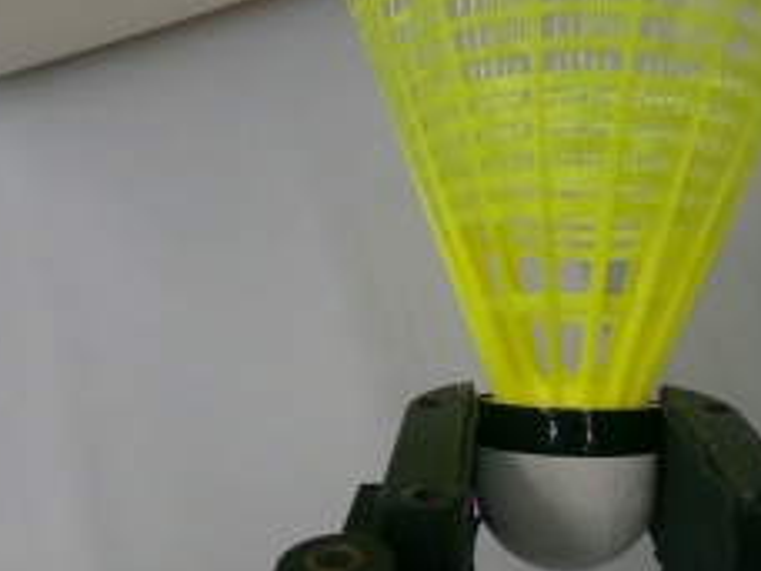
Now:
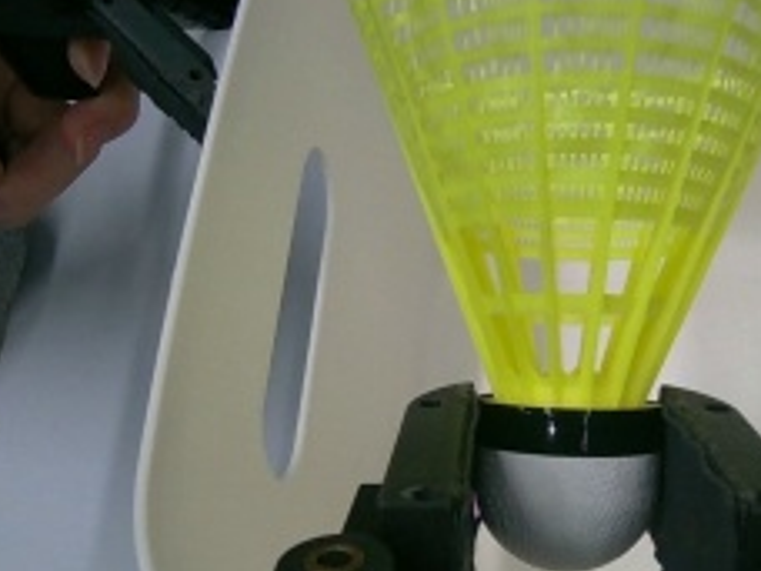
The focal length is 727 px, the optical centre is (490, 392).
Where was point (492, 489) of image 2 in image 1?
on the gripper
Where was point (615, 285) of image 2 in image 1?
moved
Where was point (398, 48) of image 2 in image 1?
moved
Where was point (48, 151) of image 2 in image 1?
moved
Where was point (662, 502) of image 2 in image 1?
on the gripper
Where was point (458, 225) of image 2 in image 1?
moved
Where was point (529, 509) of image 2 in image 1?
moved
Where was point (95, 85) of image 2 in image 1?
moved
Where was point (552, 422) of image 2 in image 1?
moved
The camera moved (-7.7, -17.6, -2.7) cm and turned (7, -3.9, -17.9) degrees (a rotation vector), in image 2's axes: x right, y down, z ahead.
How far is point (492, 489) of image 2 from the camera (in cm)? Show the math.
Same point in image 1: it moves with the camera, so can't triangulate
Estimated depth ~ 9.3 cm
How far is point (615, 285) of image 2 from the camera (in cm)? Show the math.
Same point in image 1: it moved, so can't triangulate
Estimated depth ~ 8.5 cm
